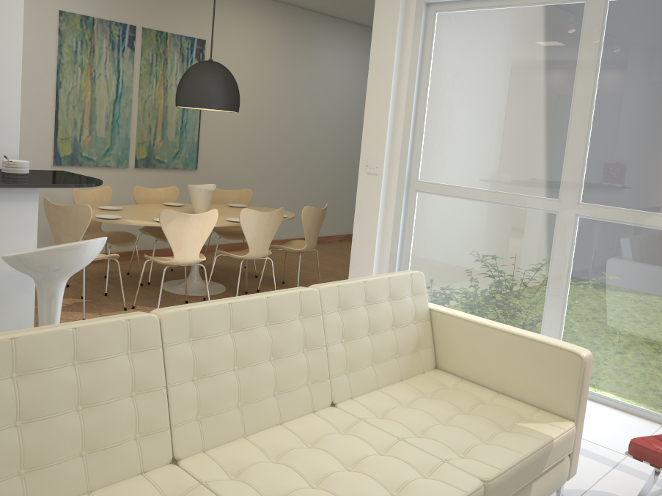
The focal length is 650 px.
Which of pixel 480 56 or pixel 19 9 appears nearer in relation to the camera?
pixel 19 9

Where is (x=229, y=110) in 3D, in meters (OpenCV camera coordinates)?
(-0.92, -1.25, 5.83)

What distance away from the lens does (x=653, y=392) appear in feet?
13.5

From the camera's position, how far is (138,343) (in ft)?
7.01

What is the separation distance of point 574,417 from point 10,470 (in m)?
2.22

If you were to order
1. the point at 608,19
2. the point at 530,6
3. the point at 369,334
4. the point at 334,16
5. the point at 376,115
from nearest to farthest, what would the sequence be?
the point at 369,334
the point at 608,19
the point at 530,6
the point at 376,115
the point at 334,16

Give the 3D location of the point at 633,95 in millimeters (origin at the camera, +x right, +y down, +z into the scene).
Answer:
(1886, -951, 4036)

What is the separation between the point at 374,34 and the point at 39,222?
3.76 m

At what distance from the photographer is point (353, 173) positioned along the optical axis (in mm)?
9734

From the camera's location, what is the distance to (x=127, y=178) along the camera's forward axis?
6.98 meters

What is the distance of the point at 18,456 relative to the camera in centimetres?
183

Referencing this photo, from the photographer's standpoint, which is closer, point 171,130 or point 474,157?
point 474,157

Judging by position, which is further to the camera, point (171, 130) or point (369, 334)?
point (171, 130)

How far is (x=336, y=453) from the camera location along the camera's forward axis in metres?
2.37

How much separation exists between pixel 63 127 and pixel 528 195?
450cm

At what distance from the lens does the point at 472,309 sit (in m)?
4.92

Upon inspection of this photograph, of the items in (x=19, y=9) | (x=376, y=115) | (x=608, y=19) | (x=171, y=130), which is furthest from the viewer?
(x=171, y=130)

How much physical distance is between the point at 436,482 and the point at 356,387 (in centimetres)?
69

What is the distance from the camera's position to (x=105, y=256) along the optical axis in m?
5.05

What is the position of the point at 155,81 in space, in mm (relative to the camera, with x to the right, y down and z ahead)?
(-1926, -1820, 6979)

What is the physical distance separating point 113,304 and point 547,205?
11.7ft

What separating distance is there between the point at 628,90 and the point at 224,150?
4.97 m

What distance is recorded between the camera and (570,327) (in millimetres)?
4425
